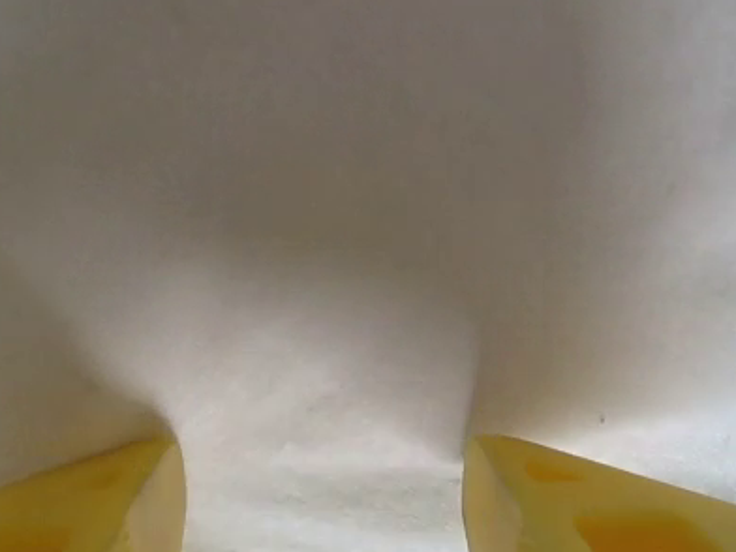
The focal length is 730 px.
To bring the fingertips to the cloth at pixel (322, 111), the gripper must move 0.0 cm left, 4.7 cm up and 0.2 cm forward.
